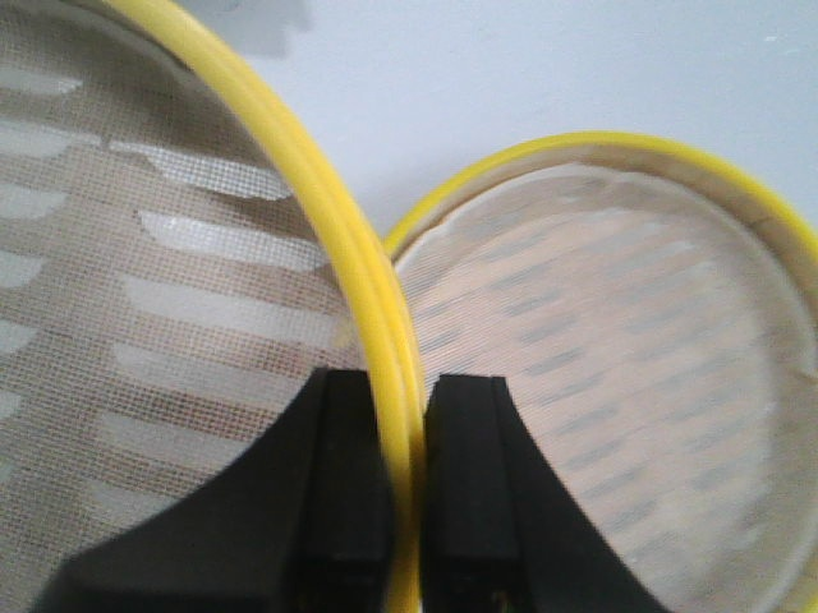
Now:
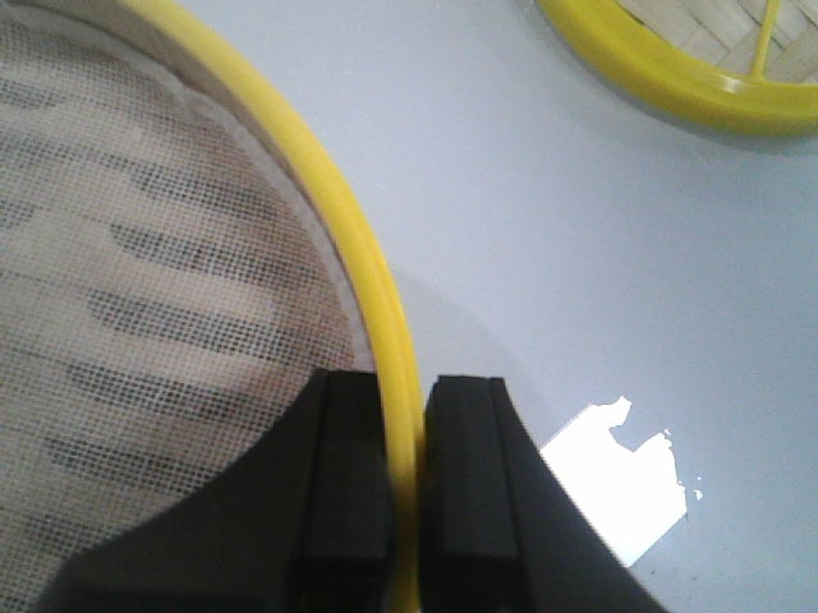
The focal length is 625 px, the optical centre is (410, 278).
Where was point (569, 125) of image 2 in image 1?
out of view
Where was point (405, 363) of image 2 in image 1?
moved
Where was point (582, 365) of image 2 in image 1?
out of view
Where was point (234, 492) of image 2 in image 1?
on the gripper
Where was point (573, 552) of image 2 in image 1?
on the gripper
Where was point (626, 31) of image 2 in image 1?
out of view
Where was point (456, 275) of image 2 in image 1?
out of view
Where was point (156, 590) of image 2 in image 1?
on the gripper
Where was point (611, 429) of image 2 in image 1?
out of view
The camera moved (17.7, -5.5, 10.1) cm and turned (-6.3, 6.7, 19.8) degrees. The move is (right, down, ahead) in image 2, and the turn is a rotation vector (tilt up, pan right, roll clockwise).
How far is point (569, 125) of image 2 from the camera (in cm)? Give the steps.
Same point in image 1: out of view, so can't triangulate
Depth by eye ~ 25.2 cm
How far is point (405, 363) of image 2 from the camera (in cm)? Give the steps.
Same point in image 1: it moved, so can't triangulate
Depth by eye ~ 9.9 cm
